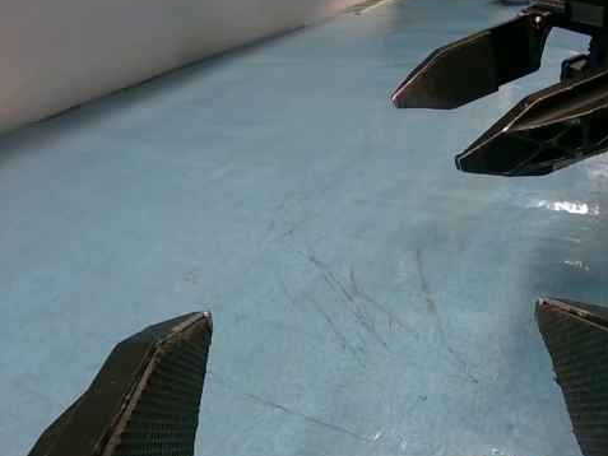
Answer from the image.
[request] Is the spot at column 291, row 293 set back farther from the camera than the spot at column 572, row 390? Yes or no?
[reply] yes
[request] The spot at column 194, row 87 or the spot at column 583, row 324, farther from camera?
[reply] spot at column 194, row 87
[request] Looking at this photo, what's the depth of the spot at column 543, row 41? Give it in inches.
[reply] 8.8
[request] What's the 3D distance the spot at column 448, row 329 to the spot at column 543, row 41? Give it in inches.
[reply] 5.5
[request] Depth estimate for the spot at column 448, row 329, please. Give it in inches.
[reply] 7.1
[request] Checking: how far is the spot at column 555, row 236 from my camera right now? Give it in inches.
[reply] 8.5
